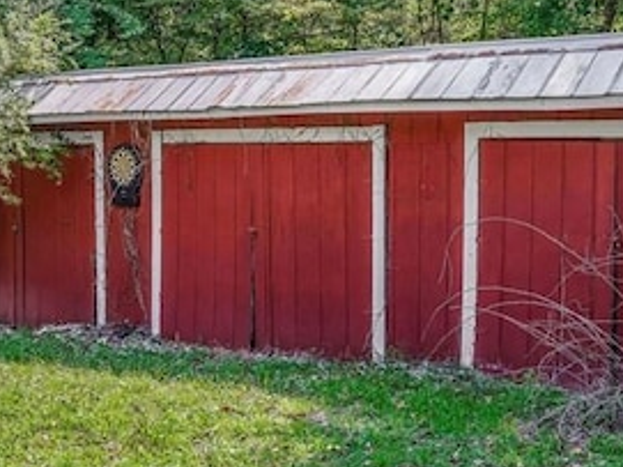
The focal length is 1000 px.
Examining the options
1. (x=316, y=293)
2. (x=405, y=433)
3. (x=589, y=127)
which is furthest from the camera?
(x=316, y=293)

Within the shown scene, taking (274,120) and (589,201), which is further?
(274,120)

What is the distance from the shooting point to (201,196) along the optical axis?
7.81 metres

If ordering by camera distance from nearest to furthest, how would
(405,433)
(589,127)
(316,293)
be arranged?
(405,433) < (589,127) < (316,293)

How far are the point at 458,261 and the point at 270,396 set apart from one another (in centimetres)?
159

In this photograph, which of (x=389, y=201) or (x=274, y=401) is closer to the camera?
(x=274, y=401)

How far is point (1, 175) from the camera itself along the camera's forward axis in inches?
363

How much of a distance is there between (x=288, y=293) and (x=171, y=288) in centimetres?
118

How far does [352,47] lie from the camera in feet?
49.0

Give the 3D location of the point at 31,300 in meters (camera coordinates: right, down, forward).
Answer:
(-2.47, 0.58, 9.15)

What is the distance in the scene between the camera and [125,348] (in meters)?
7.61

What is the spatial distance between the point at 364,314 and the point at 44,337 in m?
2.78

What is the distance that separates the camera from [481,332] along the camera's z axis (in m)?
6.40

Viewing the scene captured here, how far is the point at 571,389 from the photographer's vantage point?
5.74m

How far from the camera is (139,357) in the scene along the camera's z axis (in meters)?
7.12

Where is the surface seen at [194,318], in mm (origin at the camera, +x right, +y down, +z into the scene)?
(-904, 657, 7953)

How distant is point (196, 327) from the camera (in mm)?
7940

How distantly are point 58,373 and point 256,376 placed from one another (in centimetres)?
125

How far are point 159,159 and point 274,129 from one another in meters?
1.17

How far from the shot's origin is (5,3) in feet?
31.3

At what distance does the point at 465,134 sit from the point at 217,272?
2.40 meters

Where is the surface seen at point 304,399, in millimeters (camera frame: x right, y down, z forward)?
(-31, 922, 5669)

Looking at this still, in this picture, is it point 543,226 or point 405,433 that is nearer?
point 405,433
